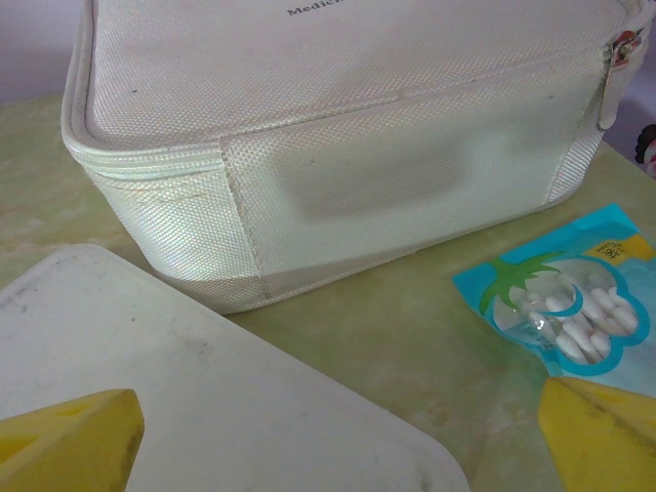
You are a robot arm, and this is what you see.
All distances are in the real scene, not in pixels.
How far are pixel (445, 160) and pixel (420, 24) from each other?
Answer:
It comes to 62 millimetres.
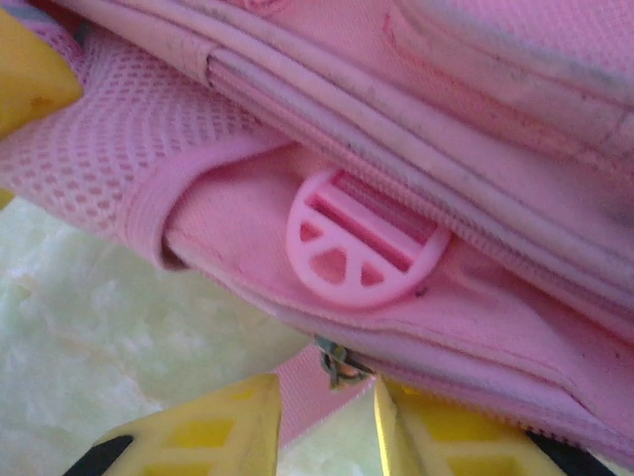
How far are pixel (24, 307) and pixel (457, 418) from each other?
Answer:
It comes to 211 millimetres.
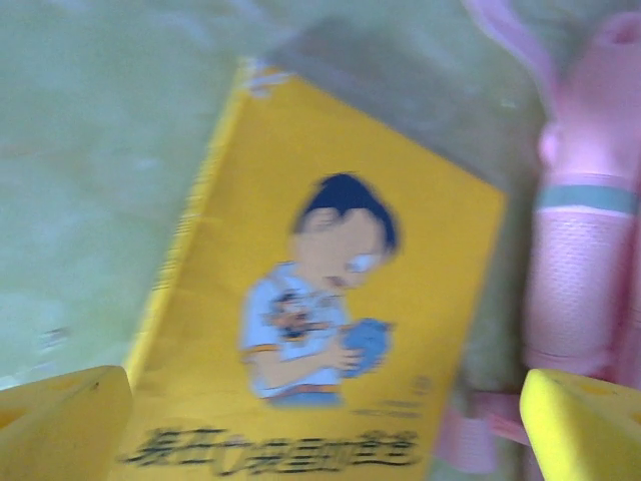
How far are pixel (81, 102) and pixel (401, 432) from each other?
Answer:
It comes to 193 millimetres.
